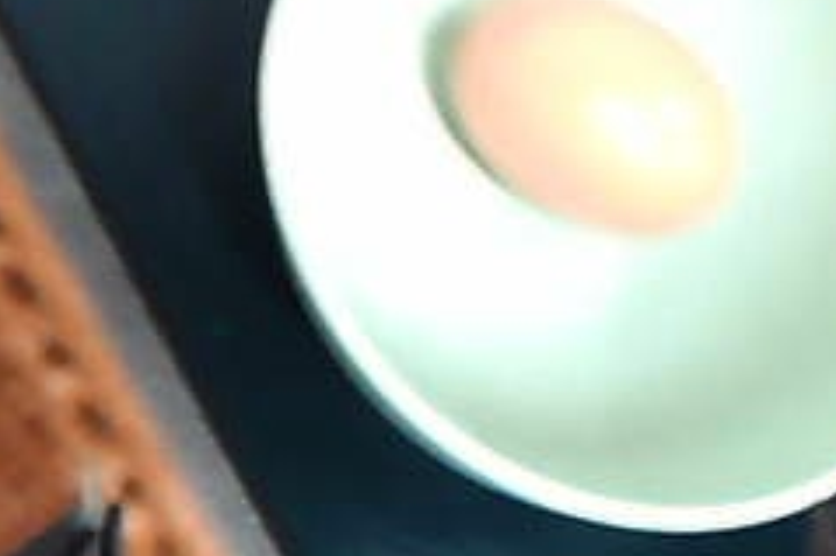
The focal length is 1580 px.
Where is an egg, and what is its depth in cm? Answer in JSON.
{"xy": [571, 96], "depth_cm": 30.7}
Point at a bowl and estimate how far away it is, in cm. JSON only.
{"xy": [711, 375], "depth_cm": 31.0}
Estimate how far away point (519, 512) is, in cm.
31.2
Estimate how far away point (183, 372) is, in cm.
29.8
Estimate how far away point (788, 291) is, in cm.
31.6
